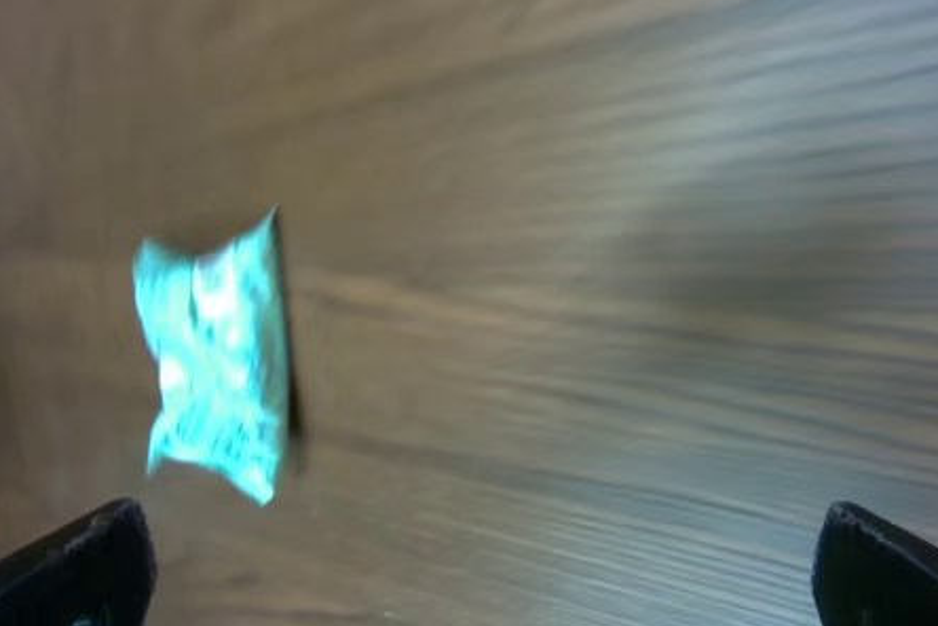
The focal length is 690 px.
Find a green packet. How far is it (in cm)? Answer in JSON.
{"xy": [212, 303], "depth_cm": 30.0}
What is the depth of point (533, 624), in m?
0.29
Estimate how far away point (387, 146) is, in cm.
28.3
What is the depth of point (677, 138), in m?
0.23
